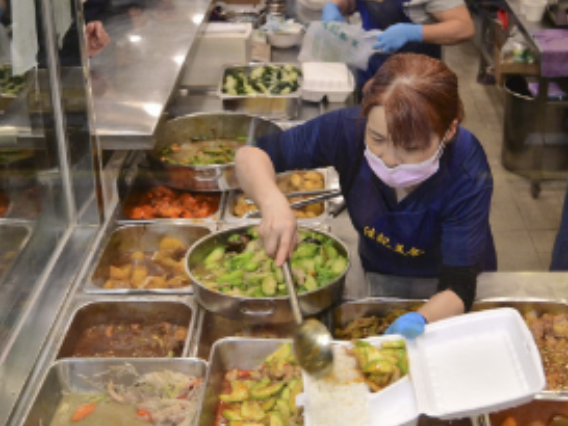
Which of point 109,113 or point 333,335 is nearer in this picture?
point 333,335

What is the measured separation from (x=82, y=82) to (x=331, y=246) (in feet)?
2.97

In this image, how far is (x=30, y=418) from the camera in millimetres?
2141

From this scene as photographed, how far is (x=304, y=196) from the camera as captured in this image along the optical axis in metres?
2.89

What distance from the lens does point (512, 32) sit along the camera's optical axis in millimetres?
6315

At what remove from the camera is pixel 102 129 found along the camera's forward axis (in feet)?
9.59

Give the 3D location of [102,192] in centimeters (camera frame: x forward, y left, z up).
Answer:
(298, 59, 7)

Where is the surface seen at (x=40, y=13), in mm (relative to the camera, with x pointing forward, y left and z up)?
(2490, 661, 547)

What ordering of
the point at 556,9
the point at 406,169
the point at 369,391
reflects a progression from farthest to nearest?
the point at 556,9 → the point at 406,169 → the point at 369,391

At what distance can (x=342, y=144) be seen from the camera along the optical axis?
2.55 m

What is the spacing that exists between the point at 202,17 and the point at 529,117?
260cm

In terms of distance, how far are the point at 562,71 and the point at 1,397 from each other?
4.49m

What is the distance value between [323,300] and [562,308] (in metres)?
0.74

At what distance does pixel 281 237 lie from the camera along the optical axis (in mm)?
2294

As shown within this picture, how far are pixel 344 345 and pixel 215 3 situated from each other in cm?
381

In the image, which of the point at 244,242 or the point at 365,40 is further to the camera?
the point at 365,40

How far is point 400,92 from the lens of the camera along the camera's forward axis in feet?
7.15

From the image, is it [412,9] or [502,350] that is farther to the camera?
[412,9]

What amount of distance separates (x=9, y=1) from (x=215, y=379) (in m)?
1.09

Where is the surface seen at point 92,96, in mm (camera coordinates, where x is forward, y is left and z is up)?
(2988, 625, 384)

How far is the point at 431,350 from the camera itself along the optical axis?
6.68ft

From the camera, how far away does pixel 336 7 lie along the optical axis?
15.4ft

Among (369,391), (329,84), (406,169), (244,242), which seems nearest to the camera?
(369,391)
